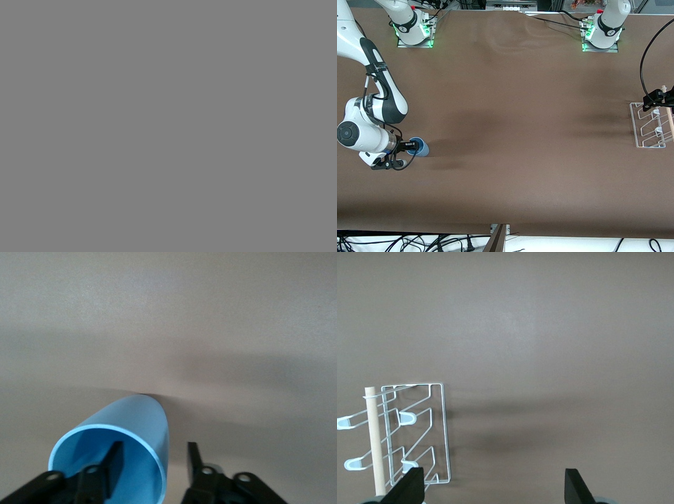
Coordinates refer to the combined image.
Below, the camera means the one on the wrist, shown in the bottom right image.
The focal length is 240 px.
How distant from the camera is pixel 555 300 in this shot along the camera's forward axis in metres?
0.498

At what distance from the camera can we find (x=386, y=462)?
53.2 centimetres

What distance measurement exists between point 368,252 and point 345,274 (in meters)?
0.065

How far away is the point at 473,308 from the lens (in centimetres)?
50.1

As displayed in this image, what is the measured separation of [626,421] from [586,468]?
0.138 m

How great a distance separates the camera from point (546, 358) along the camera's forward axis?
510 mm

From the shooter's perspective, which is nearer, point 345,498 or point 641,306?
point 641,306

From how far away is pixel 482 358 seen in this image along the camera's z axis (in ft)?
1.677

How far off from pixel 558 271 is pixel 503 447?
15.59 inches

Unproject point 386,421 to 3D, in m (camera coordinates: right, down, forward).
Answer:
(-0.260, 0.095, 0.523)

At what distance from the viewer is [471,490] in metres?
0.541

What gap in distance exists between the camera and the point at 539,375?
0.514 metres

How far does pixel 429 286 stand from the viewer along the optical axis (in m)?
0.497

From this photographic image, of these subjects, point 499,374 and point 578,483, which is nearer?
point 578,483

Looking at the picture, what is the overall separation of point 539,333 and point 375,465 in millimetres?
381

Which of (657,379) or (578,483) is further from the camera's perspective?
(657,379)

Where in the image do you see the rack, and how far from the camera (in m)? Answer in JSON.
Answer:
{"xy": [436, 429], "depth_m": 0.527}

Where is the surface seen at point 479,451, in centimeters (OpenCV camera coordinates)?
(-5.8, 16.6, 53.2)
